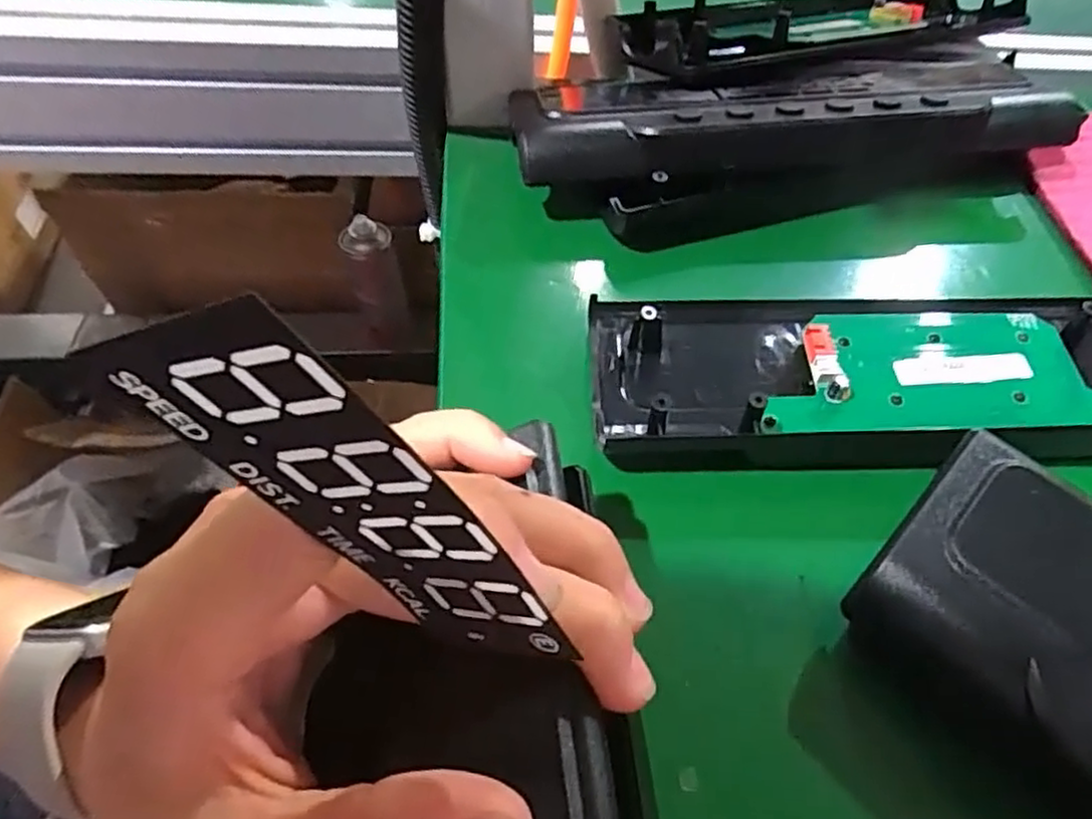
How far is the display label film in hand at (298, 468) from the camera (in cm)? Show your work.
Opposite edges: (124, 334), (577, 656)
Real span ≈ 8.0 cm
Apparent span = √((577 − 124)² + (656 − 334)²) = 556 px
Focal length ≈ 710 px
Depth = focal length × real span / apparent span = 710 × 8.0 / 556 = 10.2 cm
